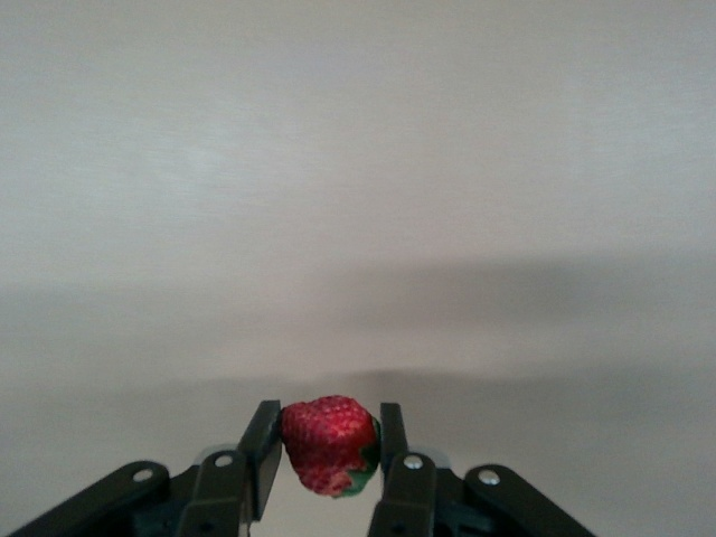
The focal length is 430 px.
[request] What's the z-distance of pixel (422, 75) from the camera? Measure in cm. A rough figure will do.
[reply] 20
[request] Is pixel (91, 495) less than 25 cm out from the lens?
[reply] yes
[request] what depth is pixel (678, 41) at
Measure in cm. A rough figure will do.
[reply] 19
